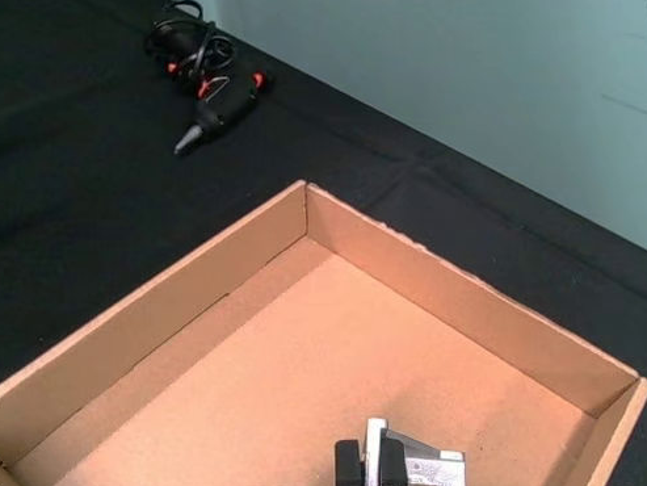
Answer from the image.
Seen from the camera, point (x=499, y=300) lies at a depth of 24.6 cm.
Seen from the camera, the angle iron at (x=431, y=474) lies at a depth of 15.1 cm.
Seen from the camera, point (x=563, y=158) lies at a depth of 63.7 cm.
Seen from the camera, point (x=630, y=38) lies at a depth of 52.1 cm.
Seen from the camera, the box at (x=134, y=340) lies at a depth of 24.7 cm.
